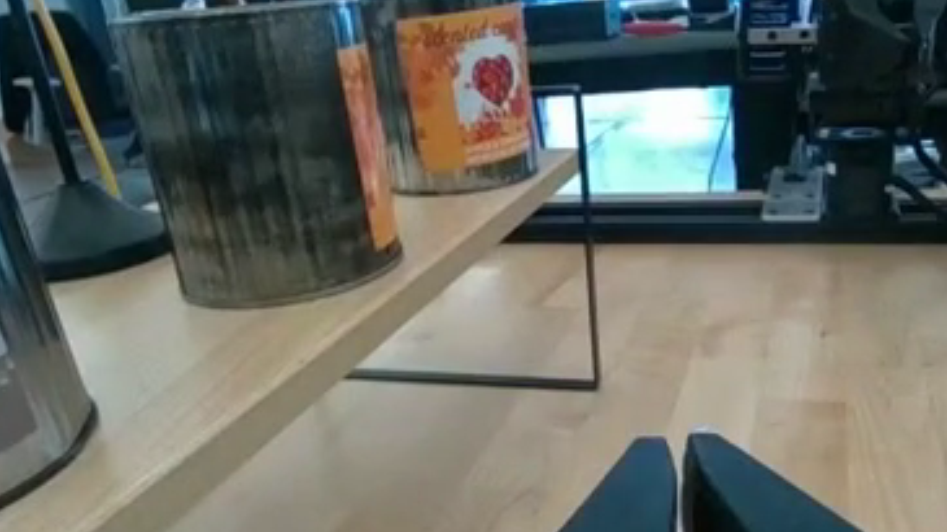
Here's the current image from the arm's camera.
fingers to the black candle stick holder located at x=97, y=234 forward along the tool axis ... 214mm.
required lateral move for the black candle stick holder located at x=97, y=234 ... Left.
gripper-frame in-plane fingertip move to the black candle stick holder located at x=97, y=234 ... Left by 200mm / down by 24mm.
